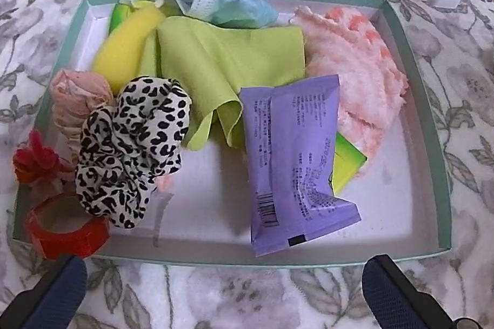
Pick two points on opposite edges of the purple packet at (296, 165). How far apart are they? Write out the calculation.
Actual size ≈ 9.3 cm
Edges: (285, 85), (307, 241)
Size in the image = √((307 − 285)² + (241 − 85)²) = 158 px
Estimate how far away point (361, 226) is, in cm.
21.1
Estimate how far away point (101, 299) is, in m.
0.198
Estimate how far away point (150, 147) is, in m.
0.163
